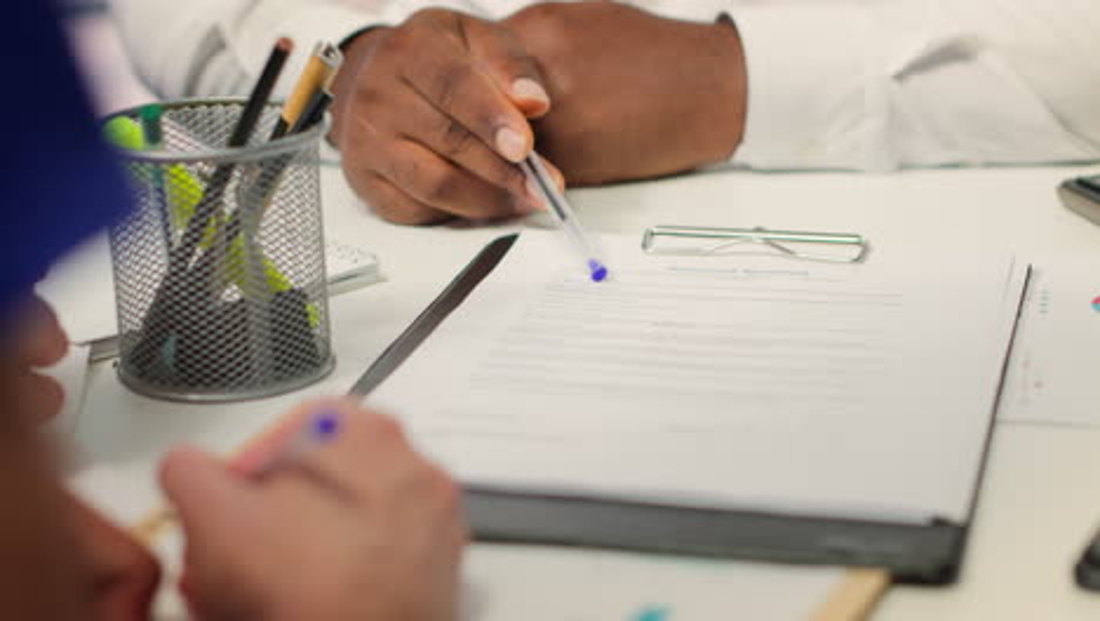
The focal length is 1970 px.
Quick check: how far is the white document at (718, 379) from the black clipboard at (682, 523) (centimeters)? ~10.3 centimeters
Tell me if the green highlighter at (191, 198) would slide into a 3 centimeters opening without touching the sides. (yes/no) yes
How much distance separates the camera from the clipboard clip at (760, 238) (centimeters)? ~86.1 centimeters
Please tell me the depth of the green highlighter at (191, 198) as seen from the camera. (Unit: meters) ~0.707 meters
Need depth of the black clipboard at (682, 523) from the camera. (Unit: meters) ~0.614 meters
